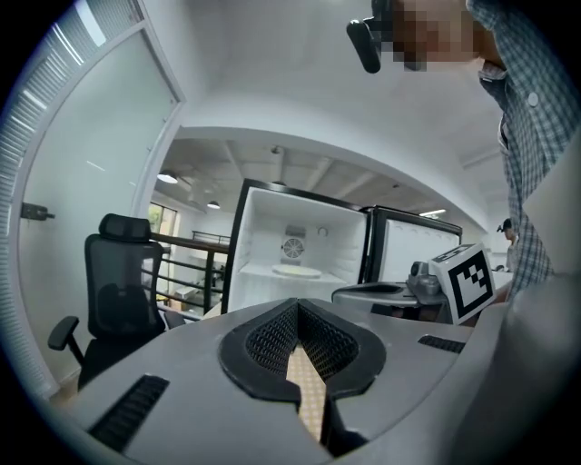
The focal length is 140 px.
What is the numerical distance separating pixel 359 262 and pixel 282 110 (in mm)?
1687

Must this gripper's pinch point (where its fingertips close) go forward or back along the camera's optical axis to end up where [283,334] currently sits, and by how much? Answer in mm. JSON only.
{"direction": "back", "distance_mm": 29}

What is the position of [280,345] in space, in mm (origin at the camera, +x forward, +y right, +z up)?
(76, -8, -76)

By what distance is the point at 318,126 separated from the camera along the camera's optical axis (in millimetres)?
1253

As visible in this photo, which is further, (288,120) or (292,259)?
(288,120)

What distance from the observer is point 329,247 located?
2.002 ft

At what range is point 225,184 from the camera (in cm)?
308.7

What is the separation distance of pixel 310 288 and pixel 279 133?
138.6 cm

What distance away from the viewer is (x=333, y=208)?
1.350 feet

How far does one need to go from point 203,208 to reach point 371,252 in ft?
13.271

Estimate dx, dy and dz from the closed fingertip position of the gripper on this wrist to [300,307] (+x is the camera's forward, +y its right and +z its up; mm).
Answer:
(-15, -2, -3)

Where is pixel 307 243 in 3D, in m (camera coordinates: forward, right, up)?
(0.596, 0.062, -0.052)

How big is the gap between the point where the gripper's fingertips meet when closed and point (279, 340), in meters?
0.042

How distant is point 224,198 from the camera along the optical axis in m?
3.300

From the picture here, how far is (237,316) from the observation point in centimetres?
7.4

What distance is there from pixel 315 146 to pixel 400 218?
1.275 meters

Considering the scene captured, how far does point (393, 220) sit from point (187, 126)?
1941 mm

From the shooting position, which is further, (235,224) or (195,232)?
(195,232)

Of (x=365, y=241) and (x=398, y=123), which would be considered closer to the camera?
(x=365, y=241)

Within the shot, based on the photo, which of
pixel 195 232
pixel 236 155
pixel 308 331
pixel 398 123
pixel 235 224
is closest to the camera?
pixel 308 331

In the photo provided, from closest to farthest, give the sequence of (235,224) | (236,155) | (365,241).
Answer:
(235,224), (365,241), (236,155)

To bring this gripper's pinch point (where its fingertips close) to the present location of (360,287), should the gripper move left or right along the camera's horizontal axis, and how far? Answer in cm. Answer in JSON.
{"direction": "right", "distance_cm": 9.1}

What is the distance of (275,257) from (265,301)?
195 millimetres

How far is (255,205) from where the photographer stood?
47.4cm

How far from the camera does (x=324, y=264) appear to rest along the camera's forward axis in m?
0.600

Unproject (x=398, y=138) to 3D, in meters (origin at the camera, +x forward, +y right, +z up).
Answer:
(1.438, 1.485, 1.330)

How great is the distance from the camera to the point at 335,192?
3.281 m
